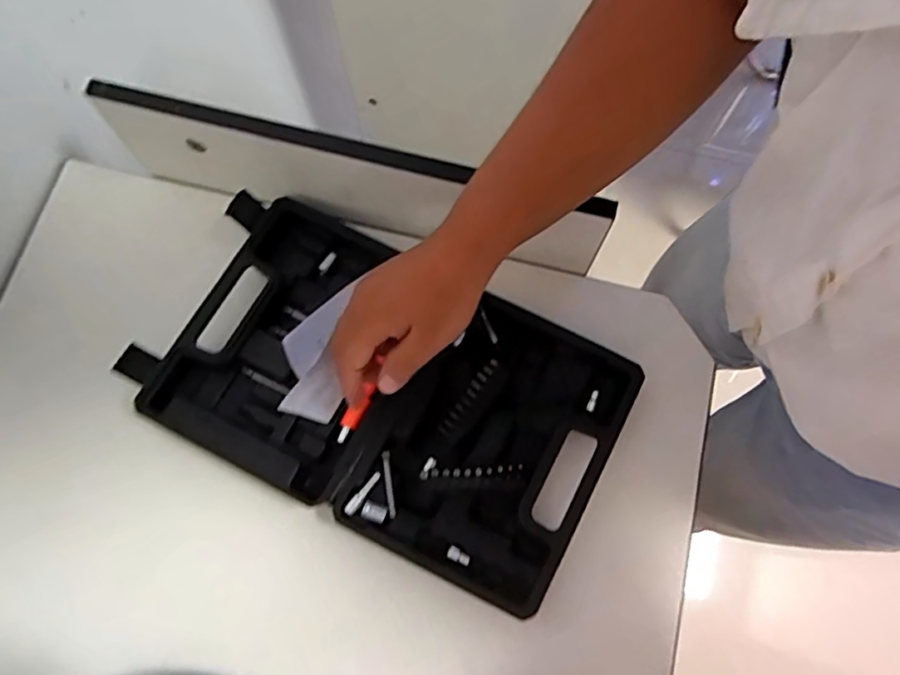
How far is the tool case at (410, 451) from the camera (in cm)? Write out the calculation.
Endpoints: (131, 345), (561, 564)
True span ≈ 37.6 cm
Span in pixels = √((561 - 131)² + (564 - 345)²) = 483 px
Focal length ≈ 570 px
Depth = focal length × true span / span in pixels = 570 × 37.6 / 483 = 44.4 cm
